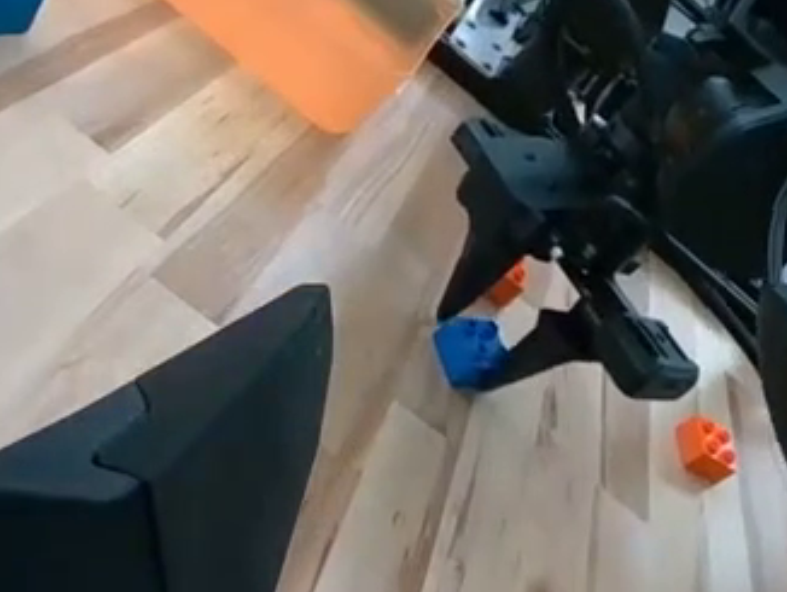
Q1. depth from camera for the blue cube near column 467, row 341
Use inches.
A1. about 17 inches

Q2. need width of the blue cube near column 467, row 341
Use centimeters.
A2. about 3 centimeters

